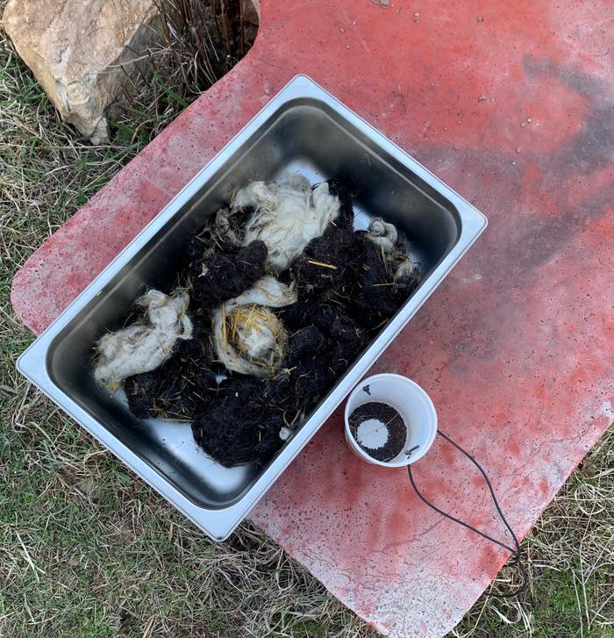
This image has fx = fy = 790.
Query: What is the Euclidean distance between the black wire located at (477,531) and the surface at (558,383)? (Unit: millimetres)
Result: My estimate is 231 mm.
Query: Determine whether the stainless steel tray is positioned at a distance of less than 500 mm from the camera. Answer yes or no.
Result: No.
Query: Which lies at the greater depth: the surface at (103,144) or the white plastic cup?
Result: The surface at (103,144).
